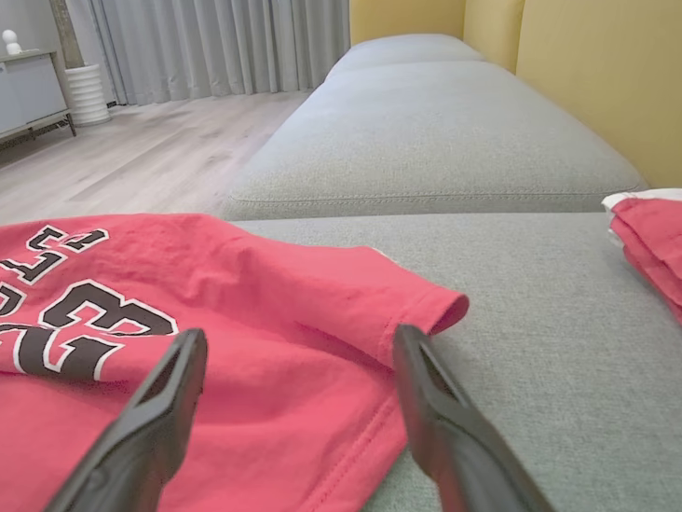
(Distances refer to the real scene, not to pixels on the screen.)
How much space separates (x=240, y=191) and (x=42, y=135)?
300.4 cm

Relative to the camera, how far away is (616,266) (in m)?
0.306

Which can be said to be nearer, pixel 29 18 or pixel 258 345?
pixel 258 345

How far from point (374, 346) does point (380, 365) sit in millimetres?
17

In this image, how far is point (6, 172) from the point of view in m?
2.164

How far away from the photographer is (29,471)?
0.154m

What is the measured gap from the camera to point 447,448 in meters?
0.076

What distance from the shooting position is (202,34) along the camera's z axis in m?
3.508

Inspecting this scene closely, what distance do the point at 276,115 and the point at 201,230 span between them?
269.4 centimetres

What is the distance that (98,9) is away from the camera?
3480 millimetres

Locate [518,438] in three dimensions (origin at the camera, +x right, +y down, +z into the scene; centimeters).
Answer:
(7.2, 7.4, 18.6)

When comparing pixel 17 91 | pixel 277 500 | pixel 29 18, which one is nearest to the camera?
pixel 277 500

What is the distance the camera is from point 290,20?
3.416m

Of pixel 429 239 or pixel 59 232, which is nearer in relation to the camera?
pixel 59 232

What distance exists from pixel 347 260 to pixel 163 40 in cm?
393.4

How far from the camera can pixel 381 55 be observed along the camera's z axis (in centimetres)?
176.9

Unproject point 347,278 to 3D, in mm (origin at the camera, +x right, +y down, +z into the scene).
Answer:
(3, 11, 221)

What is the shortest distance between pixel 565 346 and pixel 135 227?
10.00 inches

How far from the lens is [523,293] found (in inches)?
10.93

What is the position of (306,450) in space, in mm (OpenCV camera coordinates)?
(-13, 75, 170)

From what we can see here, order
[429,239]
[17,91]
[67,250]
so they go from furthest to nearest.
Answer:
[17,91], [429,239], [67,250]

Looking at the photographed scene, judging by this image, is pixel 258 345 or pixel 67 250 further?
pixel 67 250

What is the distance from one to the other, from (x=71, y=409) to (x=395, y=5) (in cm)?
273.3
